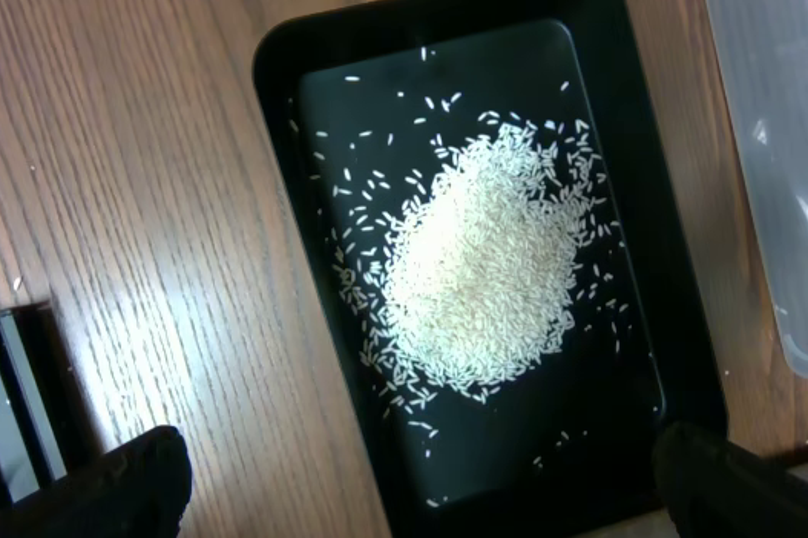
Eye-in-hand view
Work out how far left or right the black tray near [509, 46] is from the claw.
right by 5.0 cm
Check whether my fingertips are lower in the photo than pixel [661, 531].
no
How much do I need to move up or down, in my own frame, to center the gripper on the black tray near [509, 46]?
up by 6.5 cm
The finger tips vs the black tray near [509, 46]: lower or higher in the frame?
lower
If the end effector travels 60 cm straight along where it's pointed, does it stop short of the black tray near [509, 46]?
no
